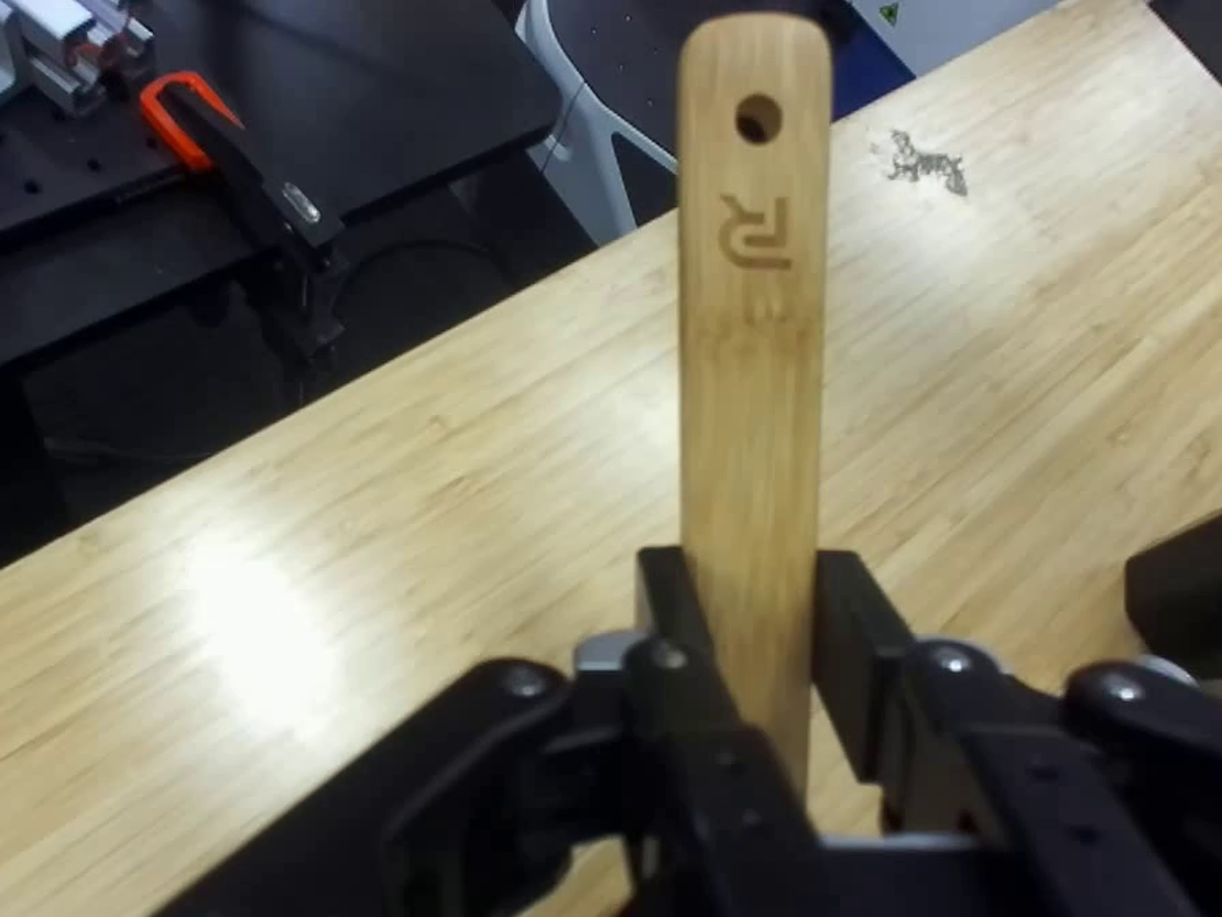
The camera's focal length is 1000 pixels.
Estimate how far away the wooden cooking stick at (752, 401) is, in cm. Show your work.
Actual size ≈ 2.1 cm
Endpoints: (681, 399), (819, 403)
Size in the image = √((819 - 681)² + (403 - 399)²) = 138 px
Distance = focal length × actual size / size in the image = 1000 × 2.1 / 138 = 15.2 cm
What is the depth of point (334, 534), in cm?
28.7
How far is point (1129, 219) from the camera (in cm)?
45.1
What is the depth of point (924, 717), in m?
0.117
